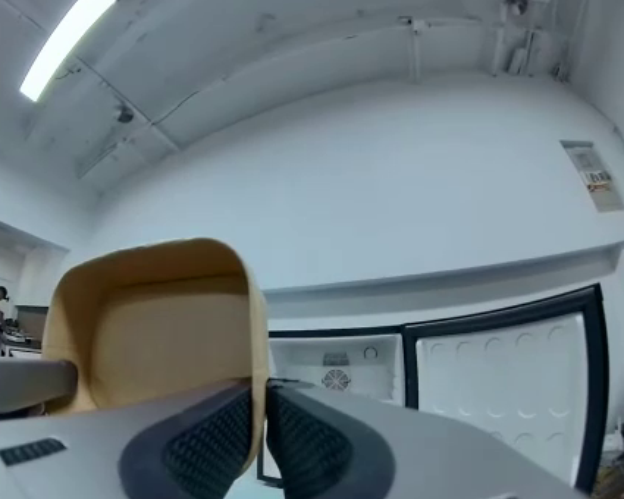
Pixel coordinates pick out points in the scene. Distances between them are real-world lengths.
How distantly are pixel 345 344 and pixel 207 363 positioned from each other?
72.7cm

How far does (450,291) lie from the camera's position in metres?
1.089

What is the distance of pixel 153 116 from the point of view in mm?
1585

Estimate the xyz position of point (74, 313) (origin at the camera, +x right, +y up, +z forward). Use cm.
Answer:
(-17.9, -4.7, 10.4)

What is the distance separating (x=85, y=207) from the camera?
6.752ft

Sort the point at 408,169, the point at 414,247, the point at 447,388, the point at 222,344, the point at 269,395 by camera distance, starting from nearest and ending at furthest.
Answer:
1. the point at 269,395
2. the point at 222,344
3. the point at 447,388
4. the point at 414,247
5. the point at 408,169

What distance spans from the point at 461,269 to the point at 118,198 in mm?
3376

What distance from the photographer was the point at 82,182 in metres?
2.001

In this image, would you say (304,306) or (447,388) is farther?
(304,306)

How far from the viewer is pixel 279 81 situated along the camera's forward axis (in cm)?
160.4

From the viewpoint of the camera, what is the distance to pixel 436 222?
3.794 ft

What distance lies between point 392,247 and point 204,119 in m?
1.956

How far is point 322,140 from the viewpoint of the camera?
1541 mm

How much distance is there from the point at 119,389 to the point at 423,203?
1387 mm

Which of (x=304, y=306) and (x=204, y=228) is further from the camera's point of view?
(x=204, y=228)

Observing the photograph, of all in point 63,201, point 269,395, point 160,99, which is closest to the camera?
point 269,395

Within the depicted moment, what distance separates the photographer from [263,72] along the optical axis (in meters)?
1.503

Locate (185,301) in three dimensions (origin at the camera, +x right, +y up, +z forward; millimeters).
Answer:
(-82, -34, 126)

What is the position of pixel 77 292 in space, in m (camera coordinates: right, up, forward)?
(-0.175, -0.030, 0.107)

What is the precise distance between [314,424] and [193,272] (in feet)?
0.365

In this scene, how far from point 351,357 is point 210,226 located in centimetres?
128.0

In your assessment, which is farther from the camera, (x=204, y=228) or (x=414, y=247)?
(x=204, y=228)

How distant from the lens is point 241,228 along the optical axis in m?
1.418
